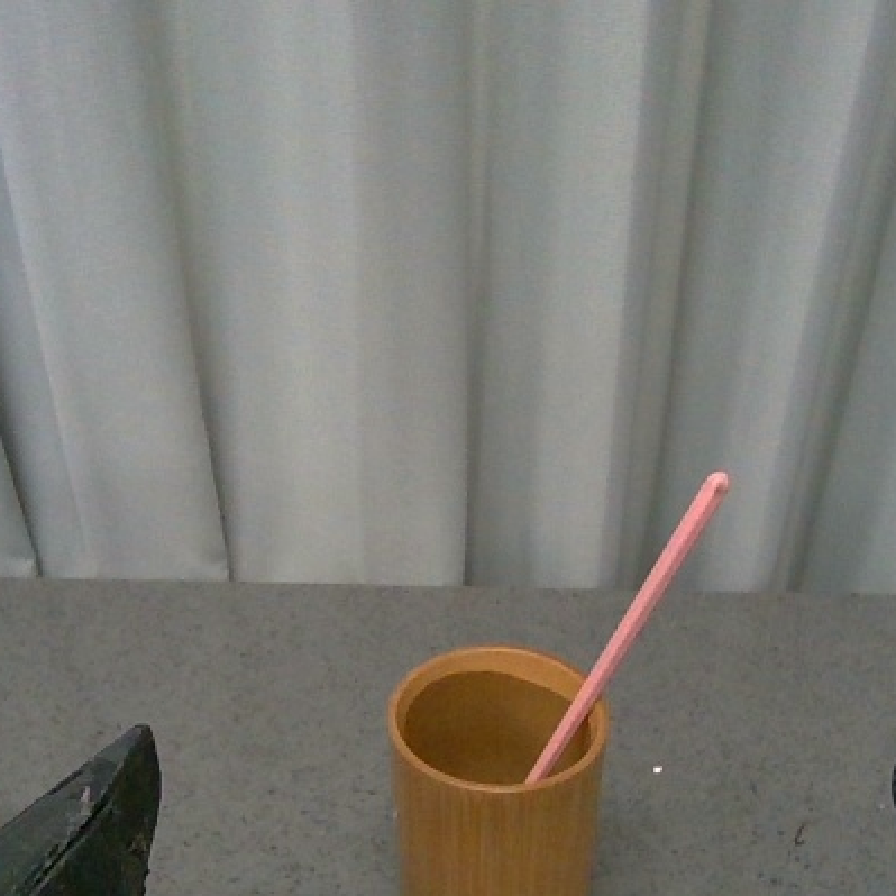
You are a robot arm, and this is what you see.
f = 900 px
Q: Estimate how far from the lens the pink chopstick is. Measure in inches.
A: 11.3 in
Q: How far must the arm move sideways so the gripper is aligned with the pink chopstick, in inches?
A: Right 2.8 in
